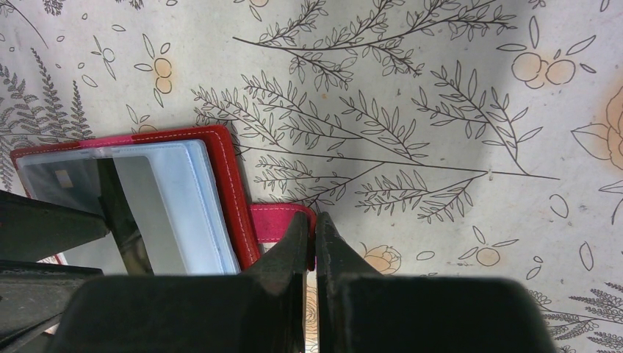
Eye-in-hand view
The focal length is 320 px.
Figure out whether pixel x=389, y=95 or pixel x=275, y=226 is nearer the camera. pixel x=389, y=95
Please estimate how far pixel x=513, y=274 lies from pixel x=389, y=95. Answer in millimeters. Digits only. 94
I want the one farther from the camera, pixel x=190, y=136 or pixel x=272, y=268. pixel x=190, y=136
I want to know how far pixel x=226, y=198 is from the camera. Answer in millimeters. Digits only. 154
